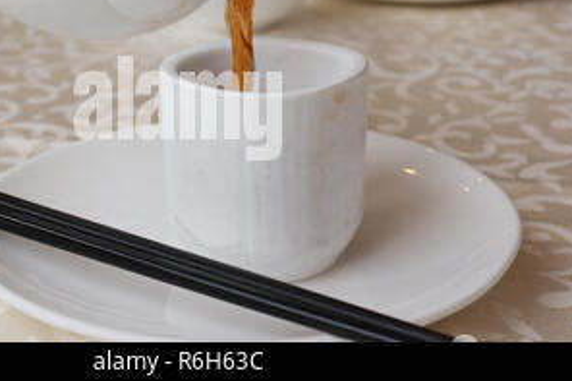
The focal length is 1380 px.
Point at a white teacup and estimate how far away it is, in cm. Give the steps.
Position in the image: (273, 169)
Edges: (265, 273), (267, 39)
Apparent span = √((267 - 265)² + (273 - 39)²) = 234 px
Real span ≈ 6.9 cm
Depth = focal length × real span / apparent span = 1380 × 6.9 / 234 = 40.7 cm
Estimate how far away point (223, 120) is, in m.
0.397
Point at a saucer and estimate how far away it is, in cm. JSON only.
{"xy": [379, 269], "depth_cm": 42.3}
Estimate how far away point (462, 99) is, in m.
0.593
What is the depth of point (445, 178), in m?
0.474
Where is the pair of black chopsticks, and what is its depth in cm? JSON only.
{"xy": [147, 254], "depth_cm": 40.1}
